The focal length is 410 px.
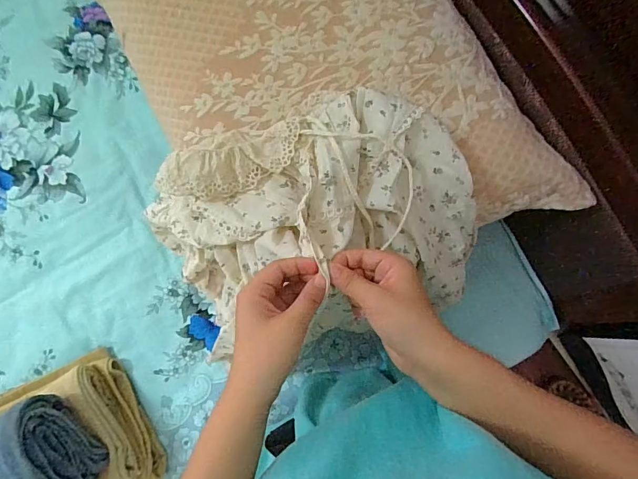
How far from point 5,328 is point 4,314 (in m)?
0.024

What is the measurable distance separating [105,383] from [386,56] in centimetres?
61.9

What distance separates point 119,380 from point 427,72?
633 millimetres

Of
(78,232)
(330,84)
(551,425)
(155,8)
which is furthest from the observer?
(78,232)

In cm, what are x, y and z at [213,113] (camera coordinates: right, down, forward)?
(-13.2, -15.8, 51.1)

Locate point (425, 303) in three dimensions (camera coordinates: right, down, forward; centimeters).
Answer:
(8.5, 5.1, 32.3)

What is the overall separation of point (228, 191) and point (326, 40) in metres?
0.227

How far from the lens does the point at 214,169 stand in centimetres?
40.2

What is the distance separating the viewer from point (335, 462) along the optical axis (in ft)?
0.922

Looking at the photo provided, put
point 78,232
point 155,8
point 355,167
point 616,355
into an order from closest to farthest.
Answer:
point 355,167 < point 155,8 < point 616,355 < point 78,232

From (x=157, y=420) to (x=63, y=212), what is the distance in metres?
0.390

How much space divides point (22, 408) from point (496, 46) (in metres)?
0.770

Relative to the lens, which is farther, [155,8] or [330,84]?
[155,8]

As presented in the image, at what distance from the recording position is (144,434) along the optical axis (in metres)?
0.646

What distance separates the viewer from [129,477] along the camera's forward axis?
0.591 m

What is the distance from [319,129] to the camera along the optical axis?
0.414m

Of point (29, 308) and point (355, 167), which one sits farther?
point (29, 308)

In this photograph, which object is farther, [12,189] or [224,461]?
[12,189]

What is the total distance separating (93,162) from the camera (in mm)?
720

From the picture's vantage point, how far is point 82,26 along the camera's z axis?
0.744 meters

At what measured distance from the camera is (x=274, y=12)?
0.501 meters

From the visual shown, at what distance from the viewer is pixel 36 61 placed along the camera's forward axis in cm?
74.4

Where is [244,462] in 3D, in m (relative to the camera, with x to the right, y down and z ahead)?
(-0.055, 0.166, 0.304)
